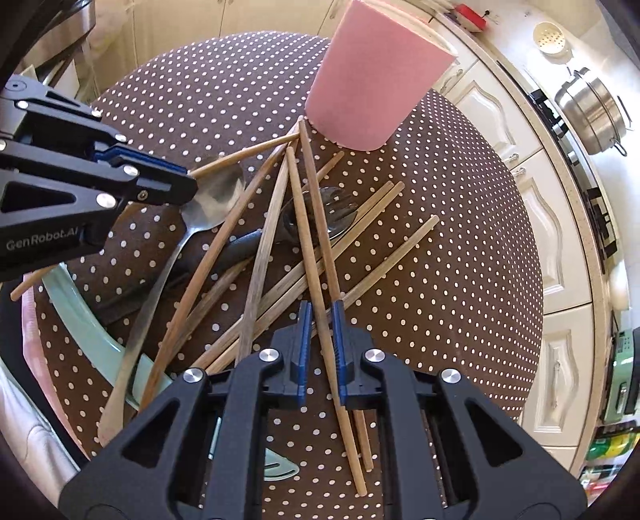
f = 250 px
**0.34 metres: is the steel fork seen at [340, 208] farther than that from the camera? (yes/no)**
no

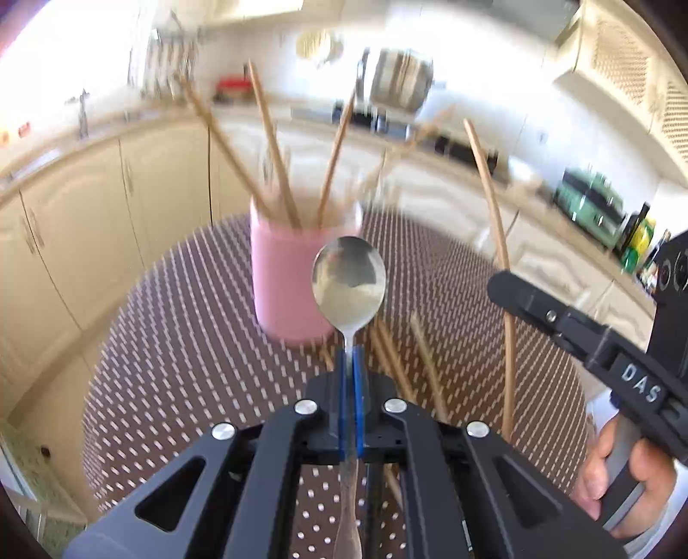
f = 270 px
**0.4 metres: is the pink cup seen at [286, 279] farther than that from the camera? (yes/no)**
no

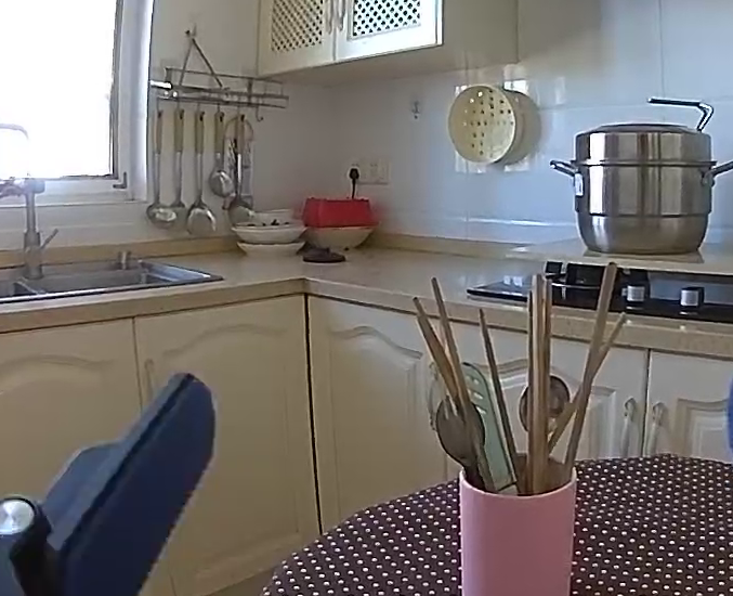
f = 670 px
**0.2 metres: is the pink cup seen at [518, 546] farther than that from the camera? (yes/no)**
yes

